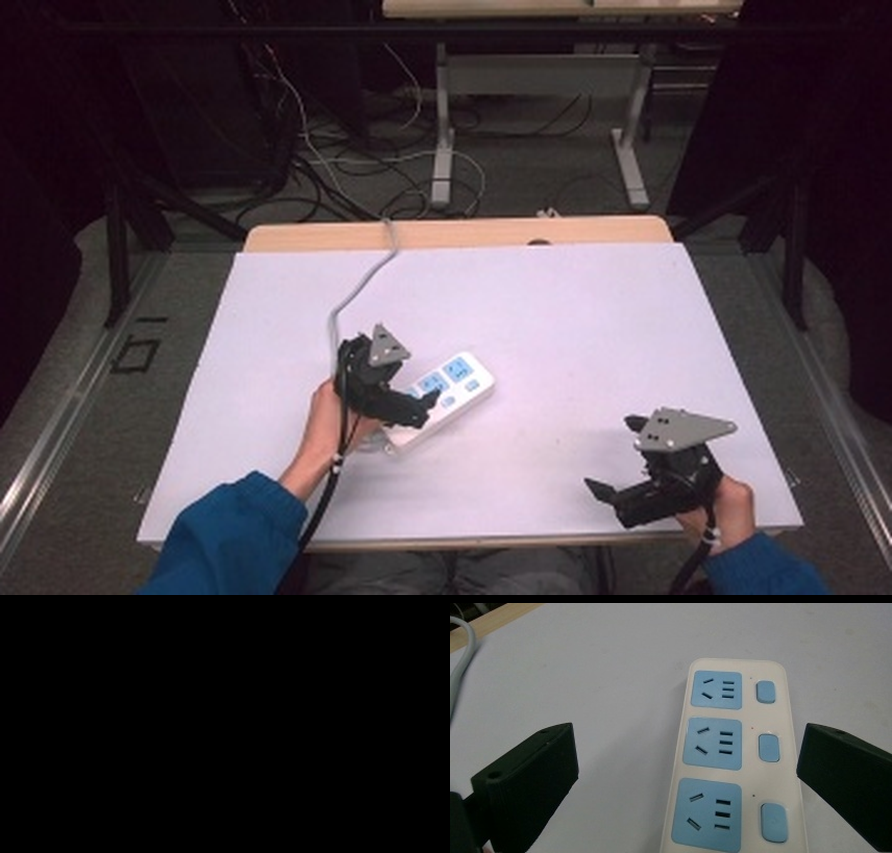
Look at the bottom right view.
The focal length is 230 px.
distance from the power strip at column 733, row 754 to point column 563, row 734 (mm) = 93
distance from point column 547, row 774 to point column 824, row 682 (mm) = 209
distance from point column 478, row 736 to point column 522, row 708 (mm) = 41
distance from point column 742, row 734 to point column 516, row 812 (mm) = 118
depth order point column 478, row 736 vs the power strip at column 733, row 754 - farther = point column 478, row 736
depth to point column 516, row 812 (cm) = 6.0
